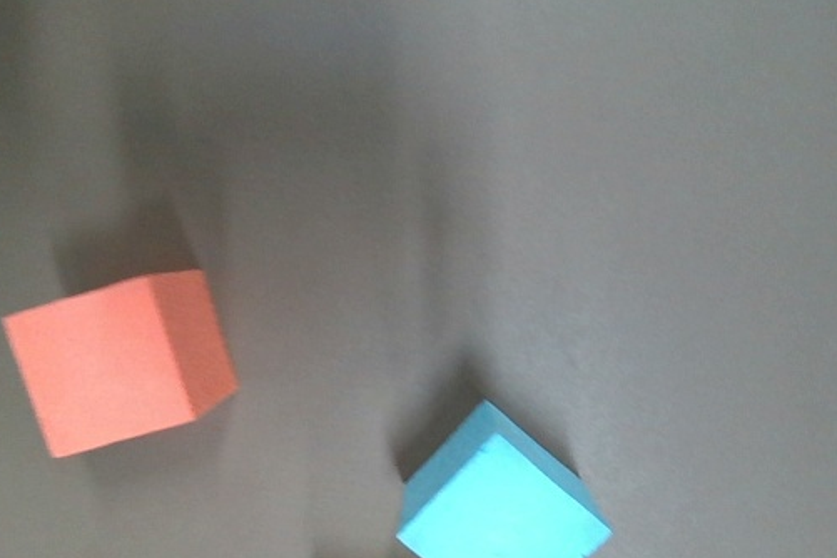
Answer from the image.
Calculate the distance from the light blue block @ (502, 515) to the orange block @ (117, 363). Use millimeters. around 157 millimetres
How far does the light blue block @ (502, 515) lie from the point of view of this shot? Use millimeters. around 247 millimetres
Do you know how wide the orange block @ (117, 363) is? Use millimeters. around 81 millimetres
